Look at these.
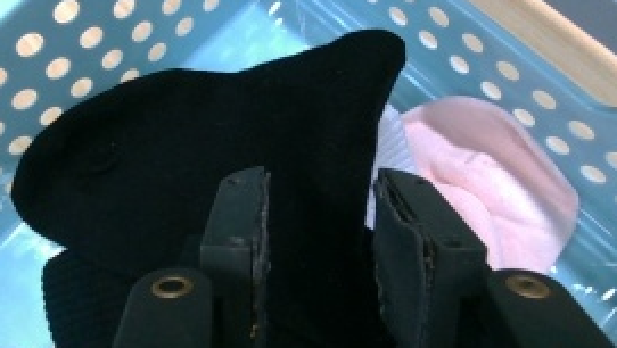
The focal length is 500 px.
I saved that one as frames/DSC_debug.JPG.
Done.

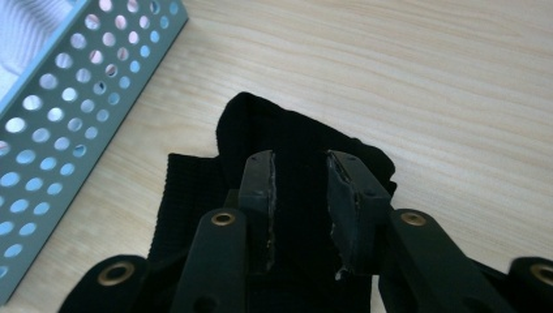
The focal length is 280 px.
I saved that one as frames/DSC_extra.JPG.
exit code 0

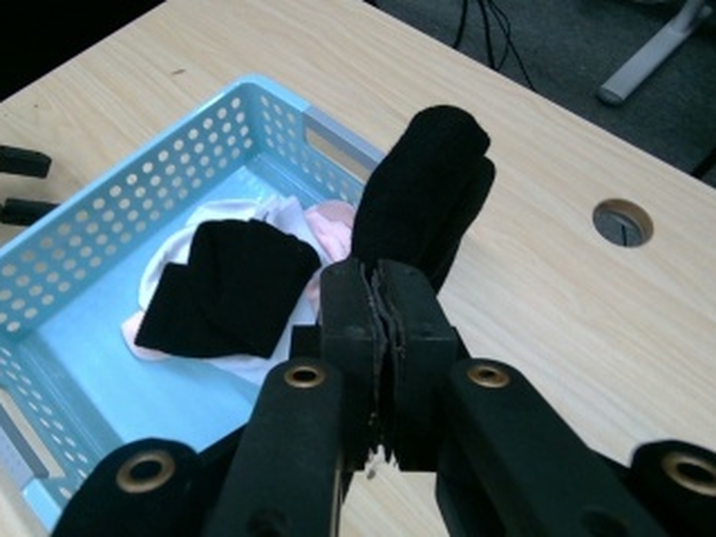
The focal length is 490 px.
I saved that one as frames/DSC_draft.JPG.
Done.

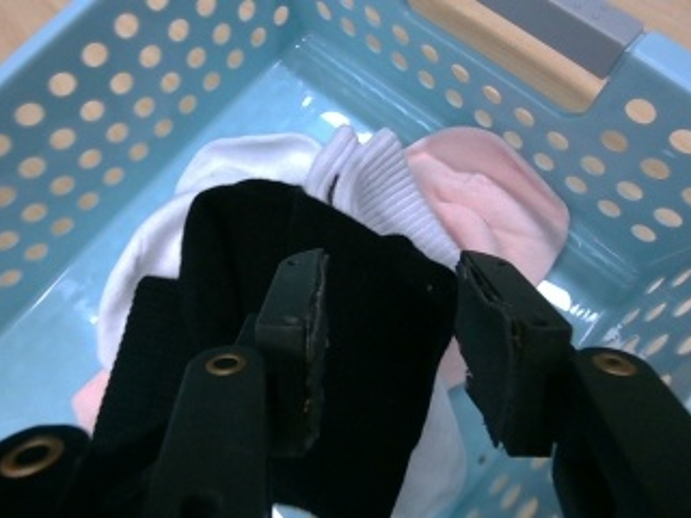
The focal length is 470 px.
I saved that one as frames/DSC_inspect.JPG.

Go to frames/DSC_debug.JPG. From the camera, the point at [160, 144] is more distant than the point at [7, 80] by 3.7 cm.
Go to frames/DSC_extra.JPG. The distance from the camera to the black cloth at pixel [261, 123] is 20.6 cm.
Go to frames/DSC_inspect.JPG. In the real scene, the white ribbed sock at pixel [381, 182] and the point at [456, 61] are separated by 5.5 cm, point to point.
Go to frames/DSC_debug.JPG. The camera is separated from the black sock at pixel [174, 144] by 18.4 cm.
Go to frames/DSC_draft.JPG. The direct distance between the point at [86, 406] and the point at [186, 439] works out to 8.1 cm.
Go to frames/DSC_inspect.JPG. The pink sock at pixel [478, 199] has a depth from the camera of 18.6 cm.
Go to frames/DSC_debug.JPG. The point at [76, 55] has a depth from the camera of 16.1 cm.
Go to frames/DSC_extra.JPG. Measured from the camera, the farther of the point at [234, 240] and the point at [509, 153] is the point at [509, 153].
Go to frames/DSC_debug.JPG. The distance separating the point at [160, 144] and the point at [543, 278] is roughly 14.4 cm.
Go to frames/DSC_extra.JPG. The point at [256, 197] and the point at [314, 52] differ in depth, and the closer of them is the point at [256, 197].
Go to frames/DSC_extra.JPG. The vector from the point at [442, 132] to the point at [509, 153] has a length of 4.2 cm.
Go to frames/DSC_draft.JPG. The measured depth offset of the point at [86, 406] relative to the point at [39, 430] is 5.4 cm.
